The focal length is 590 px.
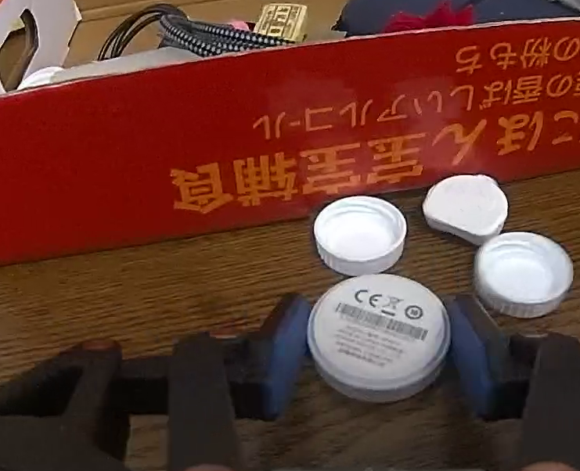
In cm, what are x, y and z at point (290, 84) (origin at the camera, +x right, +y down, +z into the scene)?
(0.0, -4.3, 16.6)

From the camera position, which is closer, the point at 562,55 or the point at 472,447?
the point at 472,447

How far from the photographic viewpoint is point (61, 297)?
195 millimetres

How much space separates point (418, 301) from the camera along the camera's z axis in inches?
6.04

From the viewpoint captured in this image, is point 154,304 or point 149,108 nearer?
point 149,108

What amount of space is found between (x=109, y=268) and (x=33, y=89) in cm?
7.2

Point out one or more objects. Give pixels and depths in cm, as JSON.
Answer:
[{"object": "dark blue pouch", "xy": [448, 10], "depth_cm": 20.4}, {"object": "red open-topped cardboard box", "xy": [307, 152], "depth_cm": 18.6}, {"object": "printed label", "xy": [376, 338], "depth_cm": 15.0}]

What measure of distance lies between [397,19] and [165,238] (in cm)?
12.2

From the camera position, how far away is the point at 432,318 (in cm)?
14.9

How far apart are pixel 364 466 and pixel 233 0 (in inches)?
12.28

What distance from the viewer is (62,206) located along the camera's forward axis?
188 millimetres

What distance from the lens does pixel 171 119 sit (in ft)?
0.553

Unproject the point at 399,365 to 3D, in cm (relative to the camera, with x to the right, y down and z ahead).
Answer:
(2.7, 3.4, 14.5)

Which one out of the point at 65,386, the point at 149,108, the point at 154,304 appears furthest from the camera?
the point at 154,304

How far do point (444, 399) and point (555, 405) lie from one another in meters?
0.079

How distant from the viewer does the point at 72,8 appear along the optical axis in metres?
0.348

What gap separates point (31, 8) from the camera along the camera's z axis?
27.9 cm

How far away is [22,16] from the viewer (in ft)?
0.879
